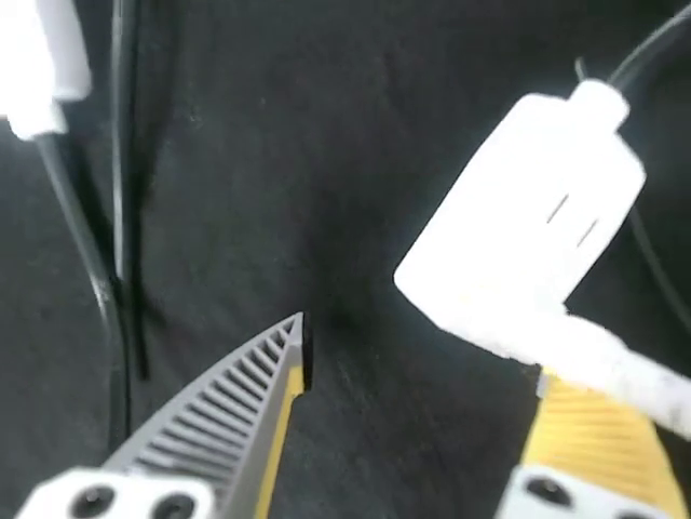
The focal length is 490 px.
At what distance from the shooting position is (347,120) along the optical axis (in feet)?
0.40

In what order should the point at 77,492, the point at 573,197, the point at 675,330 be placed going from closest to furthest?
the point at 77,492
the point at 573,197
the point at 675,330

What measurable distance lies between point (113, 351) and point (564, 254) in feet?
0.39

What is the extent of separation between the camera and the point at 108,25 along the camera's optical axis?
124 mm

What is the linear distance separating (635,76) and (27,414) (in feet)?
0.60

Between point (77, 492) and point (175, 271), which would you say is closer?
point (77, 492)

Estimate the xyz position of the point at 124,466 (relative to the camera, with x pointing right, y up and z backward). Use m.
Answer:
(-0.034, -0.034, -0.079)

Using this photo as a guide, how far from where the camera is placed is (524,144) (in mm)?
98

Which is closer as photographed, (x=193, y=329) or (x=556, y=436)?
(x=556, y=436)

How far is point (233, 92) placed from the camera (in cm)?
12.2

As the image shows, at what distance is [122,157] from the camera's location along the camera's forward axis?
5.01 inches

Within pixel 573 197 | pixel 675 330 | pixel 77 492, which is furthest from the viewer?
pixel 675 330

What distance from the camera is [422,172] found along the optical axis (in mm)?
120

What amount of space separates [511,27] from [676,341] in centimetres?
8.4

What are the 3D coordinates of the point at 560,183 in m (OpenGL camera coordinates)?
(0.044, 0.013, -0.095)

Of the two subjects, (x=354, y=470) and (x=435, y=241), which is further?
(x=354, y=470)

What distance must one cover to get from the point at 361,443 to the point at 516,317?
2.40 inches

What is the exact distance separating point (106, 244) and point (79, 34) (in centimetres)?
5.3

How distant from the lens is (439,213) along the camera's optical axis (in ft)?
0.35

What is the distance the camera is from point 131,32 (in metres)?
0.12

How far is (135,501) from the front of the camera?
6.9cm

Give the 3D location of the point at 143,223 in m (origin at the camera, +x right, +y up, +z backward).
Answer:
(-0.051, 0.008, -0.131)

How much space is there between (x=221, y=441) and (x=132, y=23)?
10.1cm
